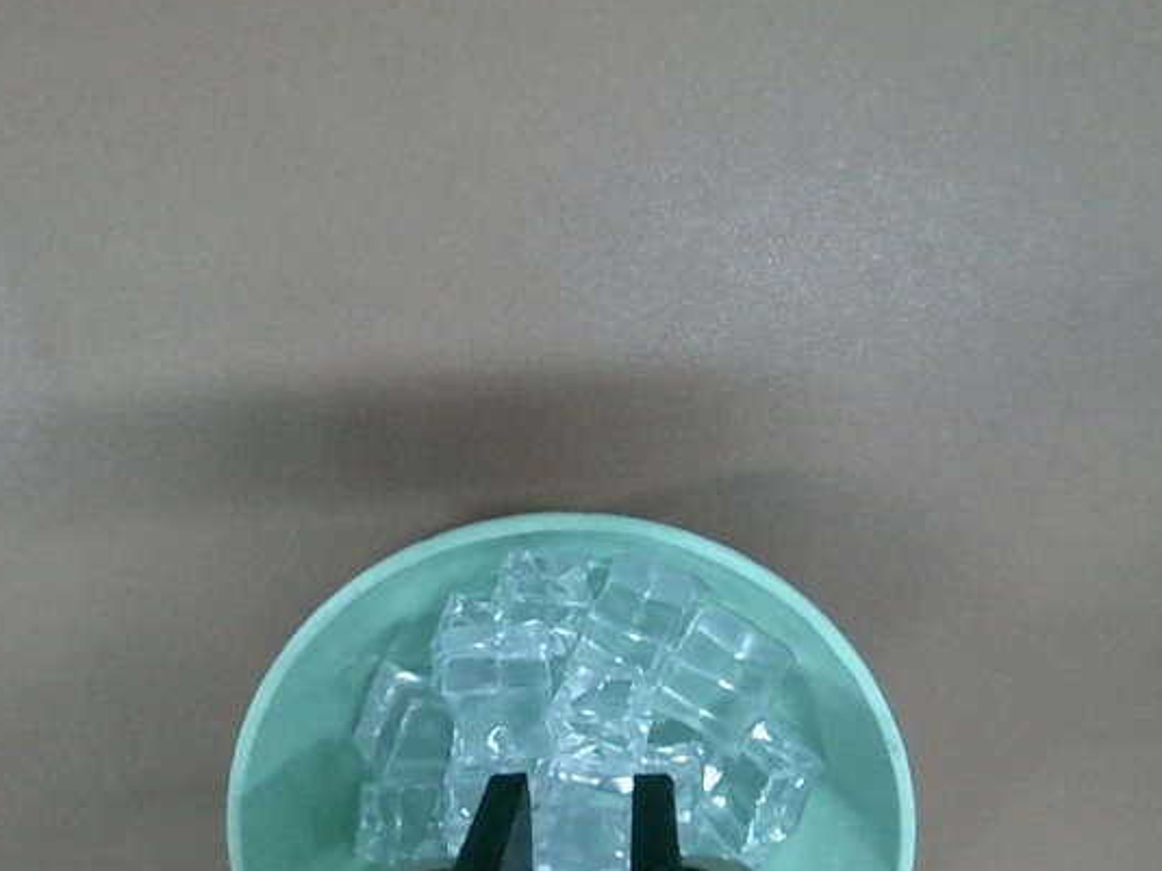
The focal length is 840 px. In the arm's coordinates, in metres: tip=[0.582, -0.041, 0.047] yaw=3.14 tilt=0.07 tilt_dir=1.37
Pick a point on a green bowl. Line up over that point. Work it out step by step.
Green bowl: at (294, 778)
Where the gripper would land: (587, 761)
Offset right in the image: about -0.062 m
Offset up in the image: about 0.001 m
Image right, in the arm's axes = (cos(yaw), sin(yaw)) = (cos(3.14), sin(3.14)) = (-1.000, 0.002)
Image up, in the arm's axes = (-sin(yaw), cos(yaw)) = (-0.002, -1.000)
Move = offset right * image right + offset up * image up = -0.062 * (-1.000, 0.002) + 0.001 * (-0.002, -1.000) = (0.062, -0.001) m
Target = tip + move = (0.582, -0.041) + (0.062, -0.001) = (0.644, -0.042) m
Distance to move = sqrt(0.062^2 + (-0.001)^2) = 0.062 m
Lined up before moving (within 0.02 m)? 0.062 >= 0.02, so no
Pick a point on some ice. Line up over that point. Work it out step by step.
Ice: at (724, 674)
Where the gripper would land: (587, 761)
Offset right in the image: about 0.031 m
Offset up in the image: about 0.018 m
Image right, in the arm's axes = (cos(yaw), sin(yaw)) = (cos(3.14), sin(3.14)) = (-1.000, 0.002)
Image up, in the arm's axes = (-sin(yaw), cos(yaw)) = (-0.002, -1.000)
Move = offset right * image right + offset up * image up = 0.031 * (-1.000, 0.002) + 0.018 * (-0.002, -1.000) = (-0.031, -0.018) m
Target = tip + move = (0.582, -0.041) + (-0.031, -0.018) = (0.551, -0.059) m
Distance to move = sqrt((-0.031)^2 + (-0.018)^2) = 0.036 m
Lined up before moving (within 0.02 m)? 0.036 >= 0.02, so no
